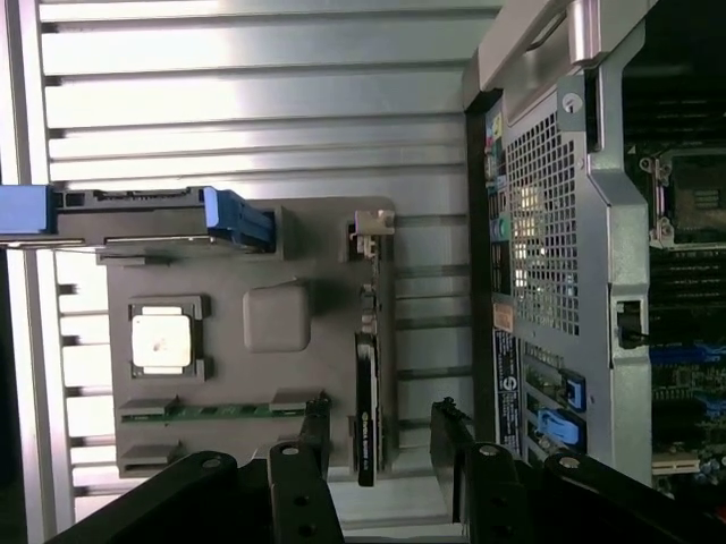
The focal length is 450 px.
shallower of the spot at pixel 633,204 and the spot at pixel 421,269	the spot at pixel 633,204
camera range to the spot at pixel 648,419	18 cm
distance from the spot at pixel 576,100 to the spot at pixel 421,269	18 cm
